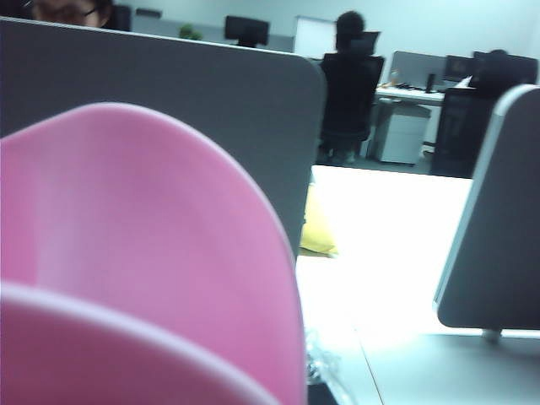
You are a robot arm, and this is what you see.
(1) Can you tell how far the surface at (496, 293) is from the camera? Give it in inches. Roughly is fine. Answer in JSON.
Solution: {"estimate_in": 20}
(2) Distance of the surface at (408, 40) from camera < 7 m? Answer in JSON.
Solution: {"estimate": true}
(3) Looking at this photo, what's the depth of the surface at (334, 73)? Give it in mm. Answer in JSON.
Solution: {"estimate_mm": 2733}
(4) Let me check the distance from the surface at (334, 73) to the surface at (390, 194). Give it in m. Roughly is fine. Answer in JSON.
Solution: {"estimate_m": 1.92}
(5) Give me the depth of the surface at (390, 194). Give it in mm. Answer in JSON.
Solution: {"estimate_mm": 1030}
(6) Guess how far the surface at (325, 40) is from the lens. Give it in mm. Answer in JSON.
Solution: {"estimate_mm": 3461}
